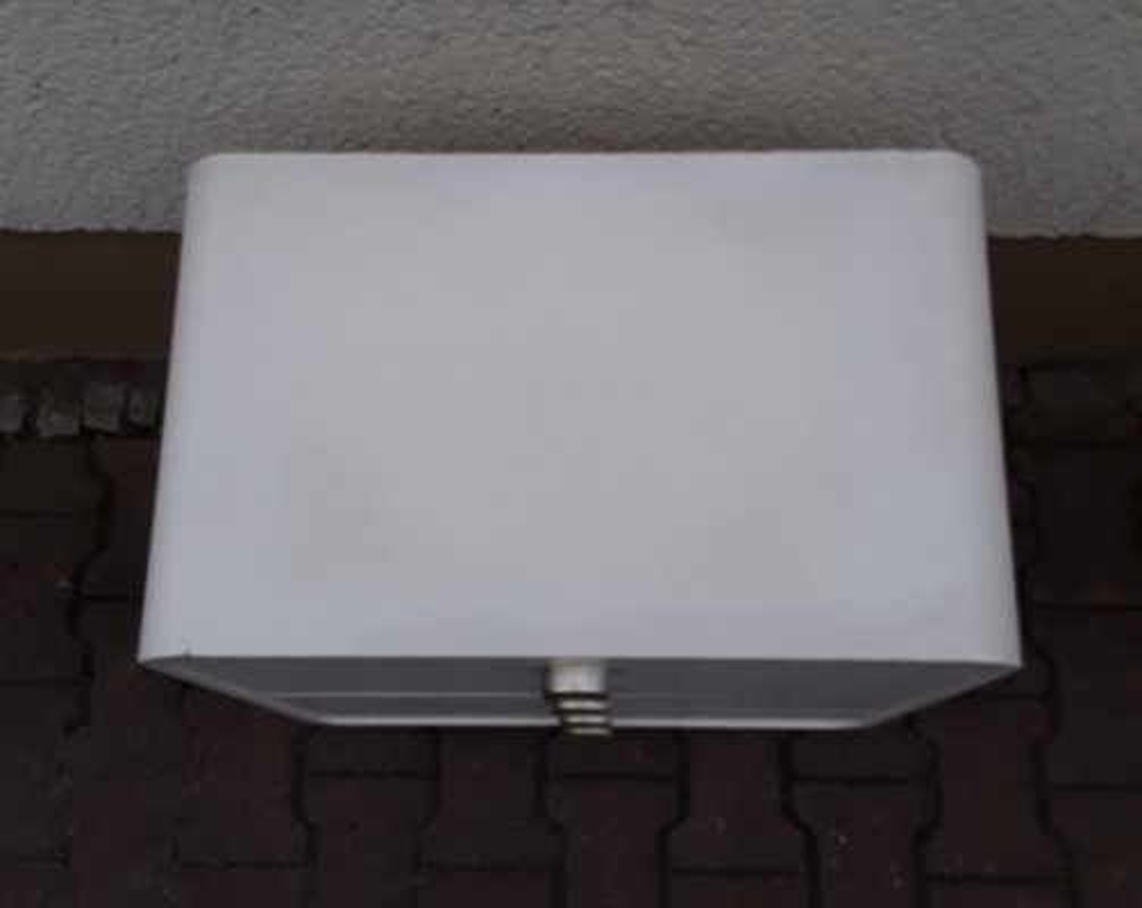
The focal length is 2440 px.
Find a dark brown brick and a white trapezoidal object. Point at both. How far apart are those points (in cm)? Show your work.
Dark brown brick: pixel (991, 791), depth ≈ 257.4 cm
White trapezoidal object: pixel (584, 439), depth ≈ 205.4 cm
Gap across the image ≈ 56.8 cm
Depth gap = 257.4 - 205.4 = 52.0 cm
Total distance = √(gap across the image² + depth gap²) = √(56.8² + 52.0²) = 77.0 cm
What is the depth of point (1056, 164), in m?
2.34
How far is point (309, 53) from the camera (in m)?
2.19
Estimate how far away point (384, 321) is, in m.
2.09
